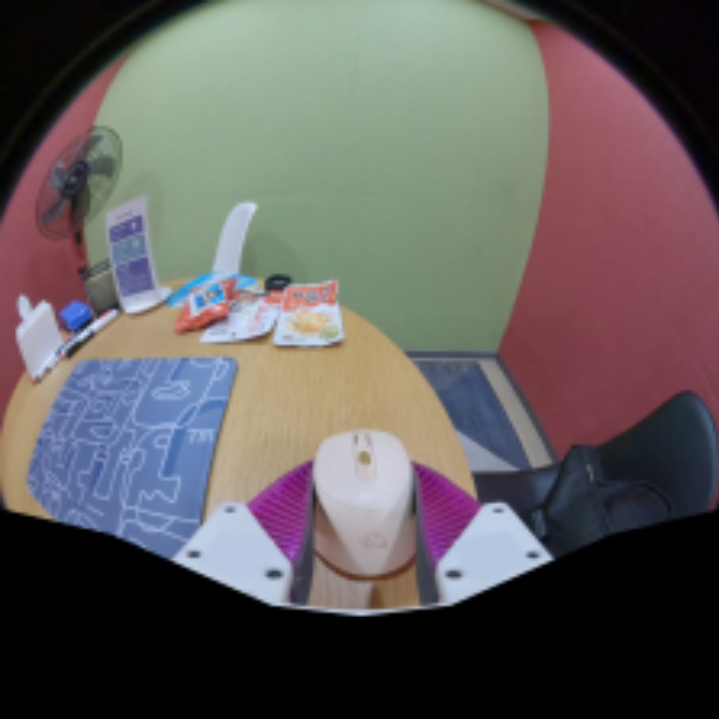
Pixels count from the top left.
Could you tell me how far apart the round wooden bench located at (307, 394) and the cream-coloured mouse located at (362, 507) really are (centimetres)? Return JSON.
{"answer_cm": 16.5}
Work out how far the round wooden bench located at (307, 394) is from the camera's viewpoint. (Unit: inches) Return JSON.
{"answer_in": 10.5}
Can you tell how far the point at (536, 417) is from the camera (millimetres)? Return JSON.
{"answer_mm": 1154}
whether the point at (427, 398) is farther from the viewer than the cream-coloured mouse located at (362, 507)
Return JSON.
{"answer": true}
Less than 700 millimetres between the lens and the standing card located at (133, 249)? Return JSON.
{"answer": true}
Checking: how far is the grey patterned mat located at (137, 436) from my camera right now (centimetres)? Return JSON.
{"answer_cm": 19.3}
